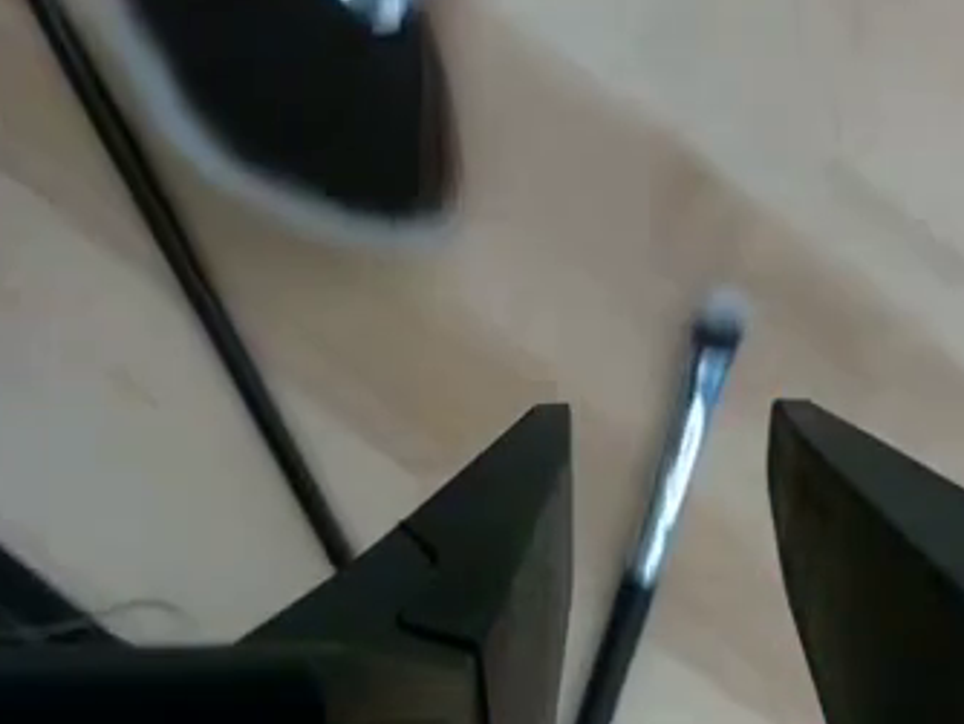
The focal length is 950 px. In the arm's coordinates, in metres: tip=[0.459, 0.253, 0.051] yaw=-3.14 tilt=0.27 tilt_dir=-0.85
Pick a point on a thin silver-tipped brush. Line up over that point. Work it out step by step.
Thin silver-tipped brush: at (671, 460)
Spot straight below the gripper: (724, 341)
Offset right in the picture ≈ -0.010 m
Offset up in the picture ≈ -0.024 m
Picture right, in the arm's axes = (cos(yaw), sin(yaw)) = (cos(-3.14), sin(-3.14)) = (-1.000, -0.002)
Picture up, in the arm's axes = (-sin(yaw), cos(yaw)) = (0.002, -1.000)
Move = offset right × picture right + offset up × picture up = -0.010 × (-1.000, -0.002) + (-0.024) × (0.002, -1.000) = (0.010, 0.024) m
New position = tip + move = (0.459, 0.253) + (0.010, 0.024) = (0.469, 0.277) m
Distance to move = √(0.010² + 0.024²) = 0.026 m
Already lined up (within 0.02 m)? 0.026 ≥ 0.02, so no
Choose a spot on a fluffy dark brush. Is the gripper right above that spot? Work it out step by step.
Fluffy dark brush: at (304, 70)
Spot straight below the gripper: (724, 341)
Offset right in the picture ≈ -0.074 m
Offset up in the picture ≈ 0.049 m
Picture right, in the arm's axes = (cos(yaw), sin(yaw)) = (cos(-3.14), sin(-3.14)) = (-1.000, -0.002)
Picture up, in the arm's axes = (-sin(yaw), cos(yaw)) = (0.002, -1.000)
Move = offset right × picture right + offset up × picture up = -0.074 × (-1.000, -0.002) + 0.049 × (0.002, -1.000) = (0.074, -0.049) m
New position = tip + move = (0.459, 0.253) + (0.074, -0.049) = (0.533, 0.204) m
Distance to move = √(0.074² + (-0.049)²) = 0.089 m
Lined up (within 0.02 m)? 0.089 ≥ 0.02, so no
